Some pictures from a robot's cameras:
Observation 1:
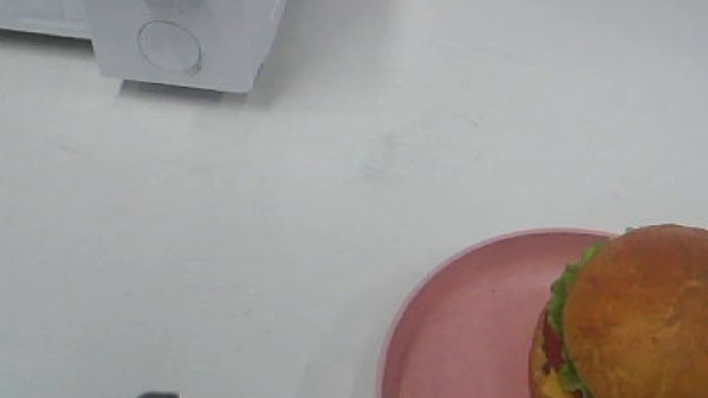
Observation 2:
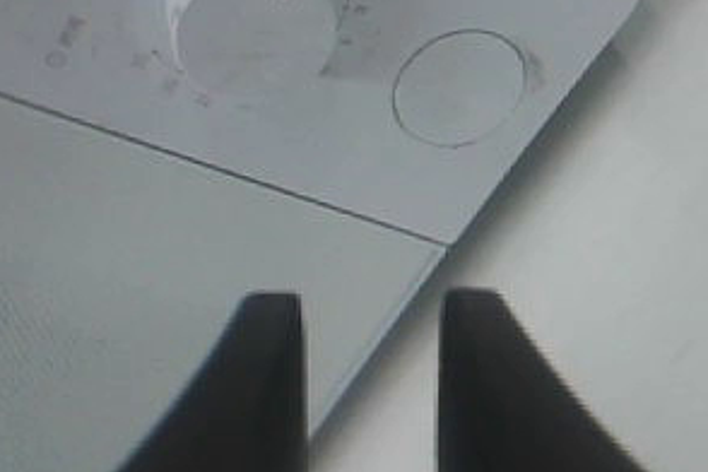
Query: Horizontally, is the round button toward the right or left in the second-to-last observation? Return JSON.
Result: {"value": "left"}
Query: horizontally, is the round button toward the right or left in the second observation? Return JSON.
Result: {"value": "right"}
